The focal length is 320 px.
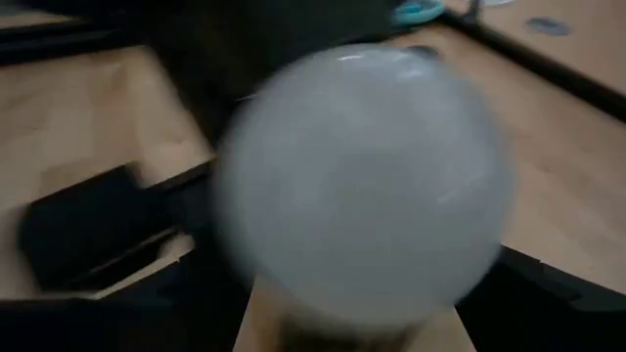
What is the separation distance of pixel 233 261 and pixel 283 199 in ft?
0.09

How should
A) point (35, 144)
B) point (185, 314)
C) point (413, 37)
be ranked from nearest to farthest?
point (185, 314), point (35, 144), point (413, 37)

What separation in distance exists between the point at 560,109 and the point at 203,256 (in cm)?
47.4

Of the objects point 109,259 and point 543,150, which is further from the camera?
point 543,150

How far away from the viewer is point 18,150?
1.023ft

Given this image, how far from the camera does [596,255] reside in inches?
9.99

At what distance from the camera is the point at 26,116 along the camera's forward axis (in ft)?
1.14

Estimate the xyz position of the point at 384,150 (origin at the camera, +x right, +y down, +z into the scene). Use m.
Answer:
(0.014, -0.006, 0.066)

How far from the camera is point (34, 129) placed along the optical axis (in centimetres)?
33.5

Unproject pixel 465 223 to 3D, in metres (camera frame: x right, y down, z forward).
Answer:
(0.032, 0.010, 0.067)

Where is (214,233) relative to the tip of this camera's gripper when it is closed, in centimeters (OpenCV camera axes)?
(-4.5, 0.1, 0.1)

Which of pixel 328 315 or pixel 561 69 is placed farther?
pixel 561 69

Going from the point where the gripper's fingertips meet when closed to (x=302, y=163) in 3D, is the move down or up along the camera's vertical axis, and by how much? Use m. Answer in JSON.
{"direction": "up", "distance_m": 0.021}

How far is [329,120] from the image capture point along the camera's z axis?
0.220 ft

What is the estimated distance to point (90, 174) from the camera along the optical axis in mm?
292

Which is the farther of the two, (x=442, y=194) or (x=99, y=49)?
(x=99, y=49)

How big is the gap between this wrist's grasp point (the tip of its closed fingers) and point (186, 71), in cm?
9.3

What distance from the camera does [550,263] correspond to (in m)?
0.25

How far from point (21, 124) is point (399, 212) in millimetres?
436

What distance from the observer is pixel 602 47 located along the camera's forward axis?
52.6 cm

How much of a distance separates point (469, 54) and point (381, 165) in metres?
0.52

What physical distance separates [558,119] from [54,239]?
475 millimetres

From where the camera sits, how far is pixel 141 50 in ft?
1.52

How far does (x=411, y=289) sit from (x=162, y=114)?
1.186ft

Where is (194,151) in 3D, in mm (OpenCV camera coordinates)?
(-121, -27, 319)

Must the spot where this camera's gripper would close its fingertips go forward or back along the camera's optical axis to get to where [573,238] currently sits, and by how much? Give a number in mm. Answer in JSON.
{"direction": "forward", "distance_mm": 155}

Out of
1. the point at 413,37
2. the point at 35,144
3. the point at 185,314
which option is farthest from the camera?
the point at 413,37
